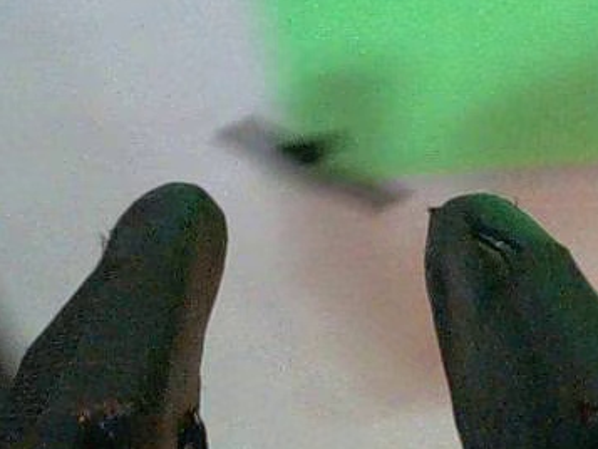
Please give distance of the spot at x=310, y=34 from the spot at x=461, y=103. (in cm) Approximately 9.8 centimeters.
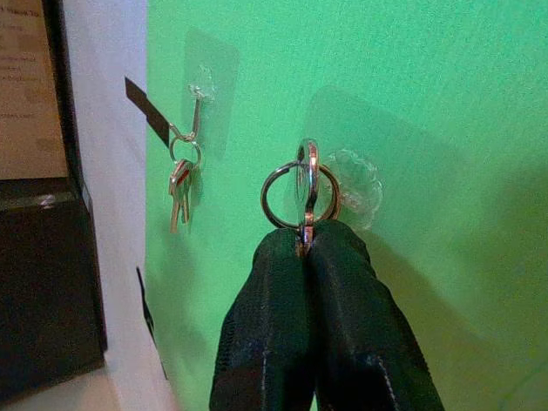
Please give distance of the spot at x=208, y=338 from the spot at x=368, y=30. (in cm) Approximately 20.4 centimeters.
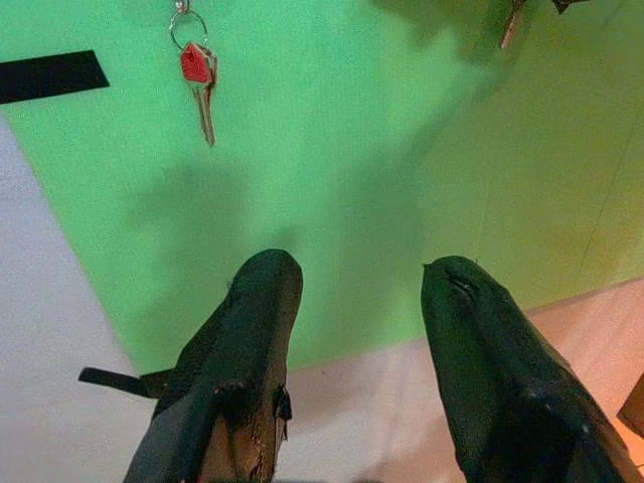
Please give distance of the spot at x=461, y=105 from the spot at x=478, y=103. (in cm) Approximately 1.3 centimeters.
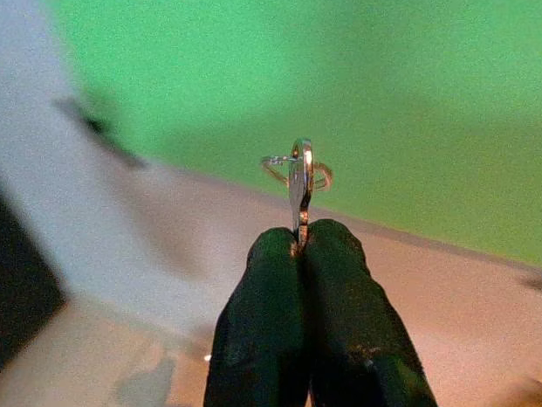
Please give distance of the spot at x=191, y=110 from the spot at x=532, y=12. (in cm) Approximately 26.0 centimeters.
